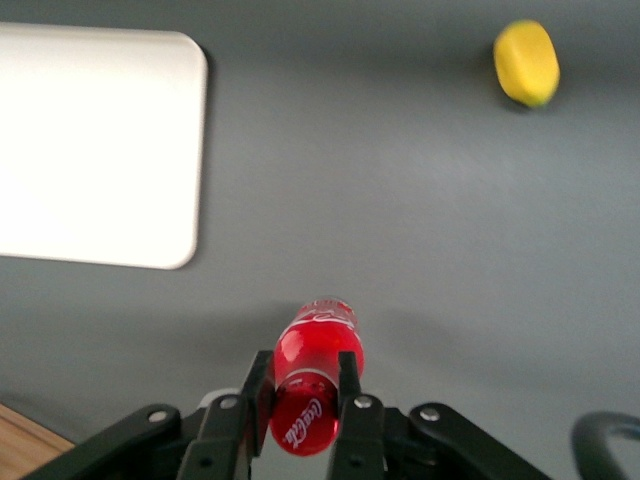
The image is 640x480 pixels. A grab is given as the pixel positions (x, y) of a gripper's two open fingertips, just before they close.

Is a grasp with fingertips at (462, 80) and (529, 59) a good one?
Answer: No

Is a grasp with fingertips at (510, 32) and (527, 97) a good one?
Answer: No

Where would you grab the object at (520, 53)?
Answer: [[490, 91], [560, 78]]

